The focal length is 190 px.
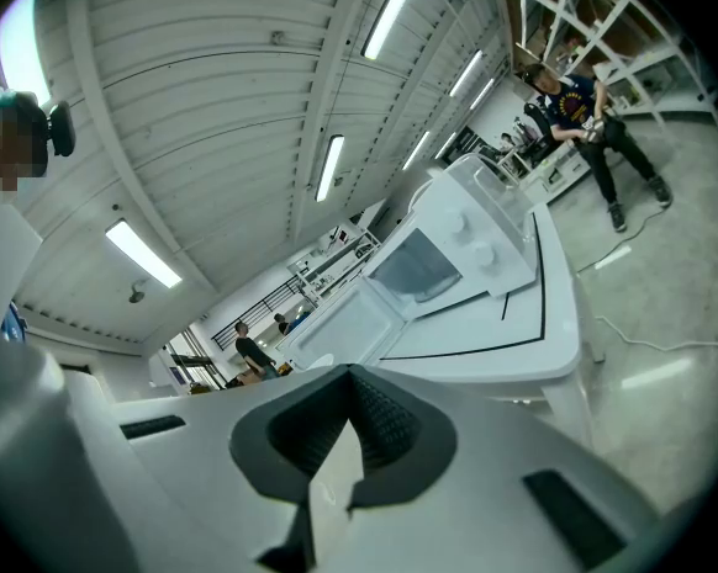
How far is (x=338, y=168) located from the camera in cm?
292.2

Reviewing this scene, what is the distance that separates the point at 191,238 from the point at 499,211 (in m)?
2.735

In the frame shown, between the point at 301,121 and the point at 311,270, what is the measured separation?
7.638ft

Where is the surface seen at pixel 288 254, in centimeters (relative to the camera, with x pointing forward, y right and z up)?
(360.1, -145.0, 65.1)

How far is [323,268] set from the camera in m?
3.490

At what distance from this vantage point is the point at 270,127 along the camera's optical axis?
1.426 m

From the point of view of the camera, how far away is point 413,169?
3827 millimetres

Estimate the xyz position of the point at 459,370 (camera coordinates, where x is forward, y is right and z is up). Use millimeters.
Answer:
(284, 170, -143)

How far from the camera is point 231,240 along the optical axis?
238.2 cm

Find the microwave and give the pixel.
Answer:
(445, 261)

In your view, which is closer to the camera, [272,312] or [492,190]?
[492,190]

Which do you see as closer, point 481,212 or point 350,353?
point 481,212

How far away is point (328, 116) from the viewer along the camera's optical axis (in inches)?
70.79

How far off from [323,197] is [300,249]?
1.324 meters

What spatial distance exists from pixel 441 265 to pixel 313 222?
376.6cm

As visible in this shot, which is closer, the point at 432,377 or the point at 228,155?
the point at 432,377

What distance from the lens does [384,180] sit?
3.997 m

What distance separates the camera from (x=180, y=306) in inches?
91.58
